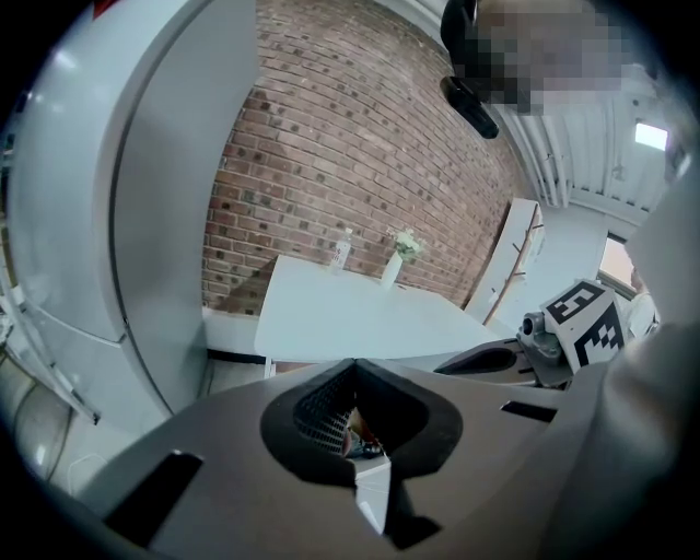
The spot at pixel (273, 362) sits 35 cm from the camera.
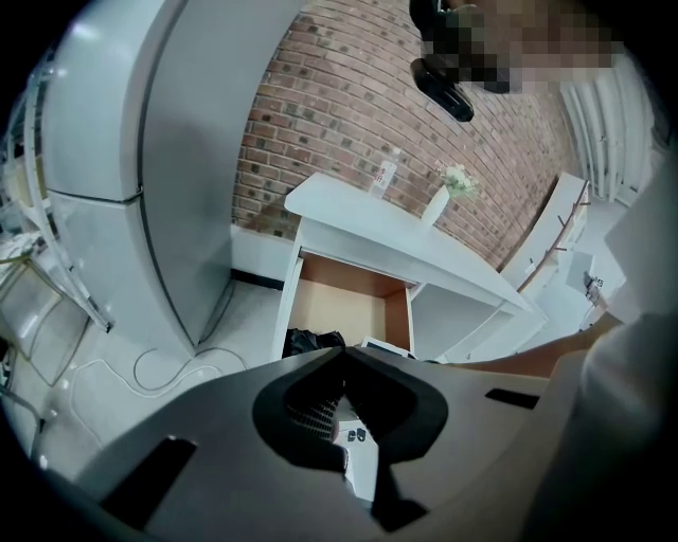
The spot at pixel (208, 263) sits 55 cm from the camera.
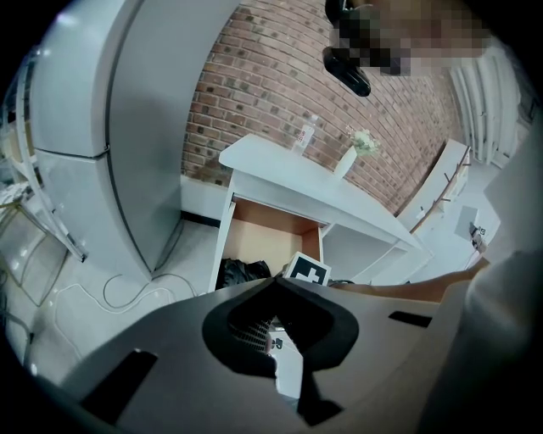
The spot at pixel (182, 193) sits 78 cm from the camera.
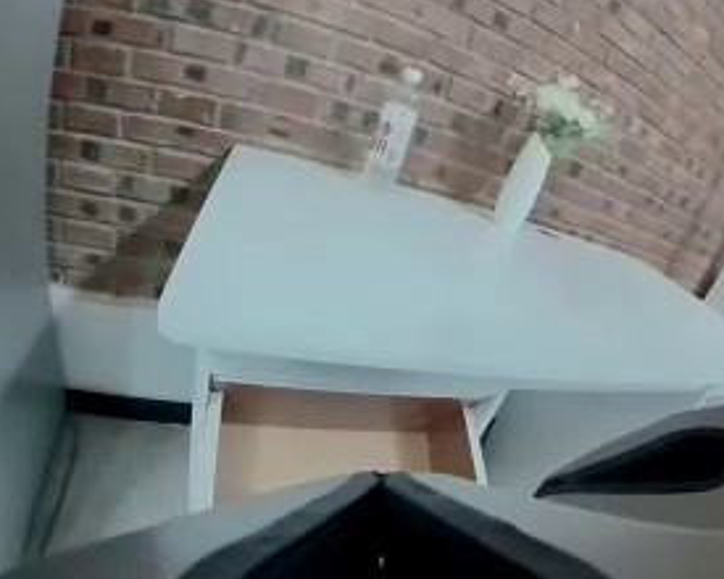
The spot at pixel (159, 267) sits 81 cm from the camera.
